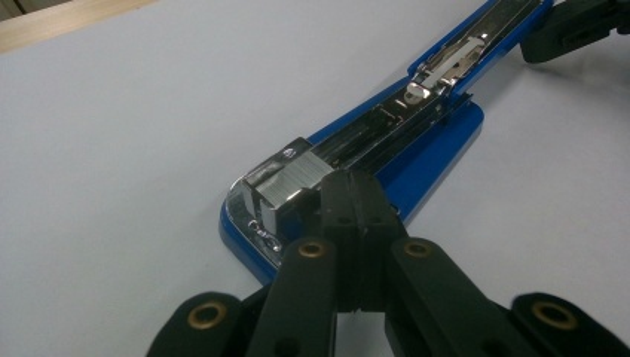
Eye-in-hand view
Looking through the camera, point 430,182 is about 134 mm away.
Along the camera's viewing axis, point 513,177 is 148 mm out.
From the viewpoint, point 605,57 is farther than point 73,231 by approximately 88 mm.
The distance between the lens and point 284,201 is 94 mm.
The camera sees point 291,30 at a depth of 221 mm.
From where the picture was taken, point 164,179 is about 141 mm away.
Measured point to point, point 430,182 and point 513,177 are 46 mm apart.
